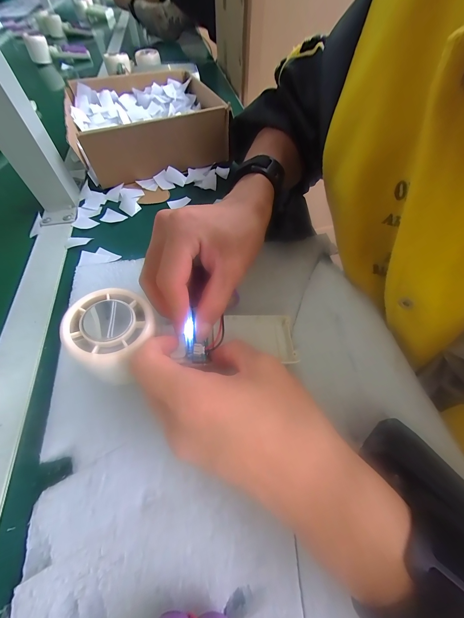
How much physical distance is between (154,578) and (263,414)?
116 mm

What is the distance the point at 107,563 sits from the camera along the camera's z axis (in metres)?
0.133

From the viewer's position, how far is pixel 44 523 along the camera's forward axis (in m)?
0.141

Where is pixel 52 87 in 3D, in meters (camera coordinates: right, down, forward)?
(-0.561, -0.694, 0.737)

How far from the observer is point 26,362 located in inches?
8.10

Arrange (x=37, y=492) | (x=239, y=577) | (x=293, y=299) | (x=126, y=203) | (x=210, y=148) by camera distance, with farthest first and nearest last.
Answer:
(x=210, y=148)
(x=126, y=203)
(x=293, y=299)
(x=37, y=492)
(x=239, y=577)

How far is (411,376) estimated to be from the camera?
19.0 centimetres

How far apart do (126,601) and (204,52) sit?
64.18 inches

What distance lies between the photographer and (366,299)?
22.3 cm

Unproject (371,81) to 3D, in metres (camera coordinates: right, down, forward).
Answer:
(0.105, -0.172, 0.178)

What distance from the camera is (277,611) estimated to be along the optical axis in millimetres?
125

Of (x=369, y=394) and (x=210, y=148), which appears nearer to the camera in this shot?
(x=369, y=394)

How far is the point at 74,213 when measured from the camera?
0.317m

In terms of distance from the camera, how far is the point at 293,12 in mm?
484

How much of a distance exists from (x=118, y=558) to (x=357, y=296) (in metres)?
0.257

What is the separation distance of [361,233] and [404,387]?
5.61 inches

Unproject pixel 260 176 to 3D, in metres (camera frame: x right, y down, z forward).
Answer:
(0.027, -0.123, 0.218)

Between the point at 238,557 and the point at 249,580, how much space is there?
1.2cm

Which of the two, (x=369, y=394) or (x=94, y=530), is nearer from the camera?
(x=94, y=530)

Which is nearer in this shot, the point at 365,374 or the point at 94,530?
the point at 94,530

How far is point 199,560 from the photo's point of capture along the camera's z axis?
135mm

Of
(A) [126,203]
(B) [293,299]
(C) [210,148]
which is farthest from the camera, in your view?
(C) [210,148]

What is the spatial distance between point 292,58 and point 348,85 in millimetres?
110
